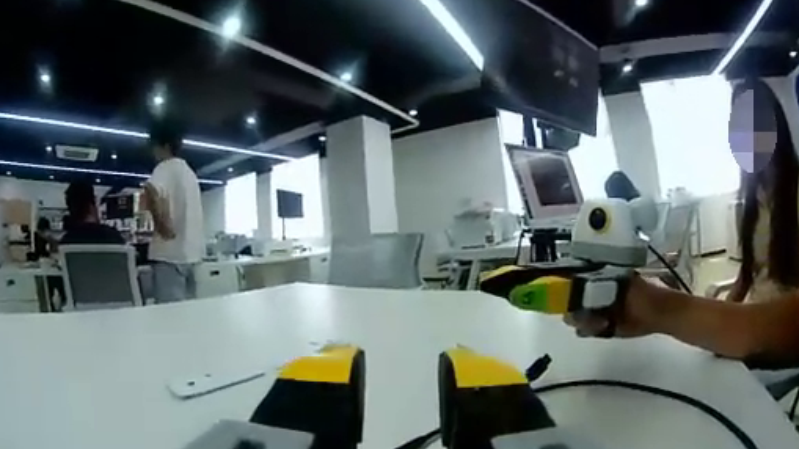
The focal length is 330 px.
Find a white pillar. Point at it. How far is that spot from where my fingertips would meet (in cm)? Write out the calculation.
Where the fingertips would meet: at (389, 319), depth ≈ 12.4 cm
White pillar: at (358, 145), depth ≈ 440.6 cm
Forward = object depth - fingertip depth = 440.6 - 12.4 = 428.2 cm
Right of the fingertips ≈ -50.3 cm
Down from the fingertips ≈ -68.0 cm
Total distance = √(forward² + right² + down²) = √(428.2² + (-50.3)² + (-68.0)²) = 436.5 cm
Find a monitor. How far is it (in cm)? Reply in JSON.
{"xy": [543, 171], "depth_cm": 90.8}
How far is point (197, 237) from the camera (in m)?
1.604
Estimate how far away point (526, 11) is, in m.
0.786
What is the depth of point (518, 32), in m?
0.787
